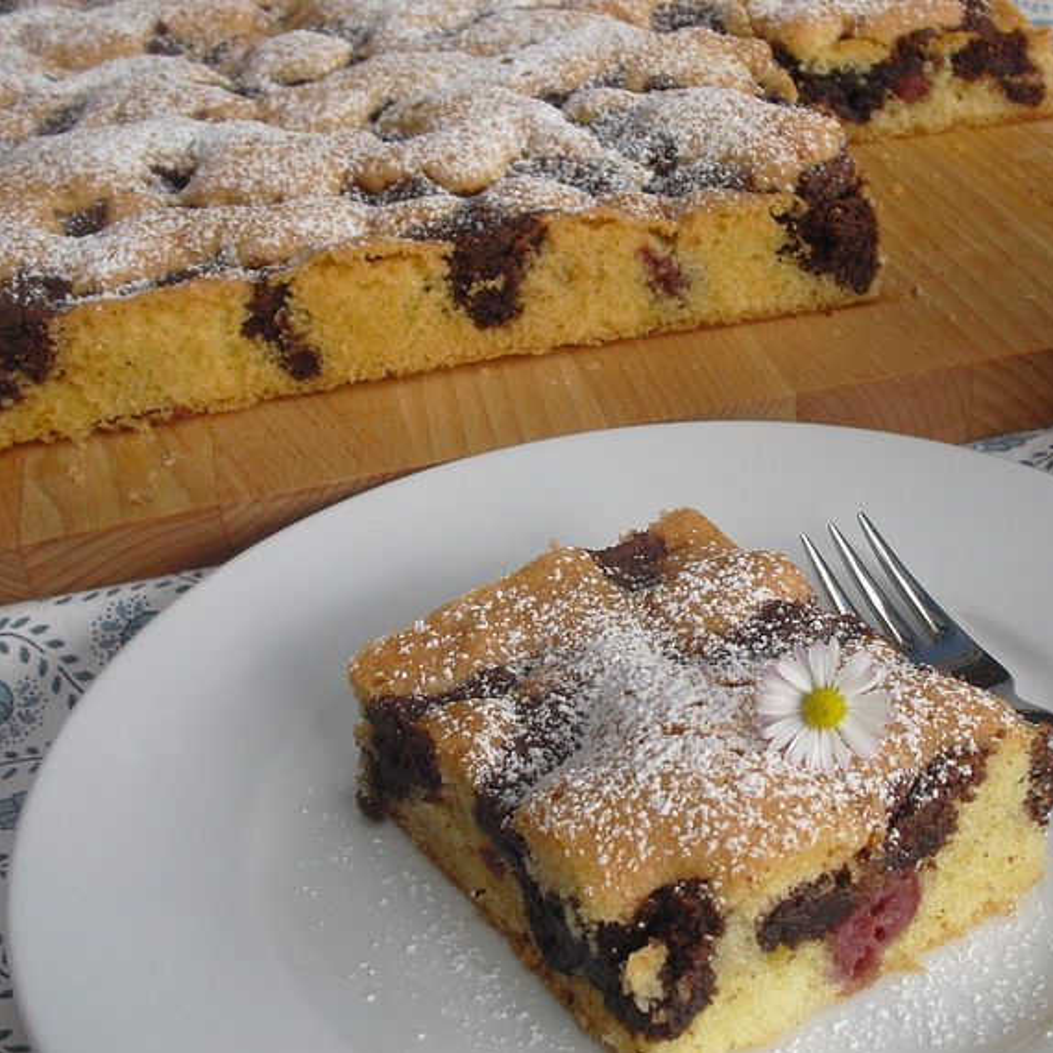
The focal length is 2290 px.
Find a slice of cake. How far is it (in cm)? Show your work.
Location: (699, 787)
Endpoints: (361, 699), (1037, 876)
Span in pixels = sqrt((1037 - 361)^2 + (876 - 699)^2) = 699 px
Physical span: about 10.0 cm
Depth = focal length * physical span / span in pixels = 2290 * 10.0 / 699 = 32.8 cm
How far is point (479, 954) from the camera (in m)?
0.329
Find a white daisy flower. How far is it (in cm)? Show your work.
Location: (823, 706)
Endpoints: (758, 691), (885, 721)
Span in pixels = sqrt((885 - 758)^2 + (721 - 691)^2) = 130 px
Physical span: about 1.9 cm
Depth = focal length * physical span / span in pixels = 2290 * 1.9 / 130 = 33.5 cm
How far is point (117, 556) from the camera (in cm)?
42.4
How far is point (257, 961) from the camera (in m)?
0.321
